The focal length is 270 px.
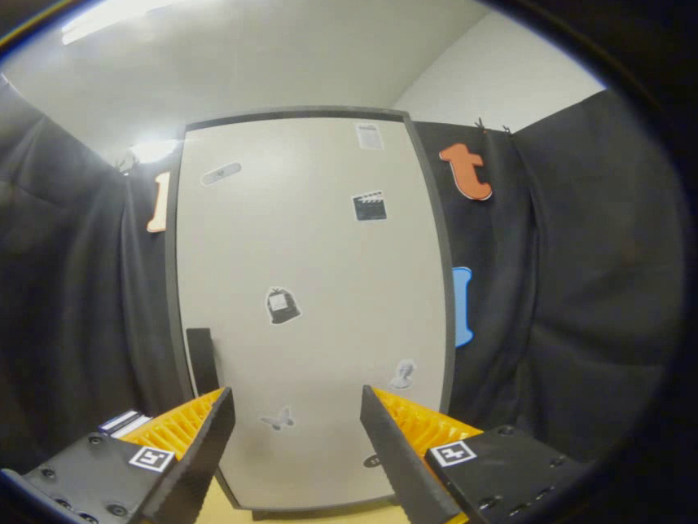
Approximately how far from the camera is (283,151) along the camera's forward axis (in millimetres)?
385

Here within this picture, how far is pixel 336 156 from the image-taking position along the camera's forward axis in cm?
40.3

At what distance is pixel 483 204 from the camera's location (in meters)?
0.901

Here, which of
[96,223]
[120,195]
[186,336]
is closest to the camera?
[186,336]

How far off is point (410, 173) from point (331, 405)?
1.451 ft

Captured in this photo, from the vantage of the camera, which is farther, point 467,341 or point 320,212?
point 467,341

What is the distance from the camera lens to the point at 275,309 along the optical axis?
1.124 ft

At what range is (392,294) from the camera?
0.387 m

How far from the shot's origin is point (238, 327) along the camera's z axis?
0.326 meters

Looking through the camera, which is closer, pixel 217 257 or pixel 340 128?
pixel 217 257

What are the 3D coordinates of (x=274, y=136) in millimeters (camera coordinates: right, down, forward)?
(-112, -244, 388)

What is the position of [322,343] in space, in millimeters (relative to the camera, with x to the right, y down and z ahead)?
(-34, 129, 351)

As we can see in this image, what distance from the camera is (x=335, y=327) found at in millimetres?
359

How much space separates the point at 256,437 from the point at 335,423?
0.413 feet

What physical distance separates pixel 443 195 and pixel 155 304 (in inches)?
43.63

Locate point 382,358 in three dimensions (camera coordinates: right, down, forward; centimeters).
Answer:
(5.4, 16.2, 36.9)

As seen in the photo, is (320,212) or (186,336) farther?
(320,212)

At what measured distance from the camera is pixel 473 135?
3.097 ft

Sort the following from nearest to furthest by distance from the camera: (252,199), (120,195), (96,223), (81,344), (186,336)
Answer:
(186,336) < (252,199) < (81,344) < (96,223) < (120,195)

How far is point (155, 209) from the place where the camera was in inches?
32.34

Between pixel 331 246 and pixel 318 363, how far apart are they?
0.625 feet

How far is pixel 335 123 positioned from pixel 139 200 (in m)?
0.907

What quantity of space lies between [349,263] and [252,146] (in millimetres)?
266
